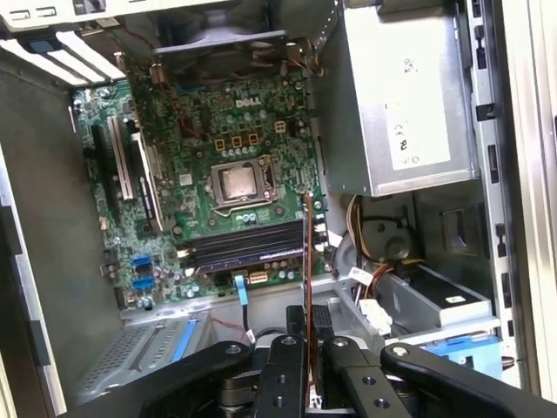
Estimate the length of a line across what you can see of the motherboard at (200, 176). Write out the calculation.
Real span ≈ 24.4 cm
Endpoints: (93, 195), (315, 157)
Span in pixels = √((315 - 93)² + (195 - 157)²) = 225 px
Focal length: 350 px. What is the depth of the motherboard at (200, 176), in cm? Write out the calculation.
Depth = focal length · real span / span in pixels = 350 · 24.4 / 225 = 38.0 cm
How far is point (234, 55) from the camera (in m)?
0.26
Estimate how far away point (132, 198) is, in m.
0.36
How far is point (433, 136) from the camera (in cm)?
24.3
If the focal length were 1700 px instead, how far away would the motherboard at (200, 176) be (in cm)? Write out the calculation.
Depth = focal length · real span / span in pixels = 1700 · 24.4 / 225 = 184.4 cm
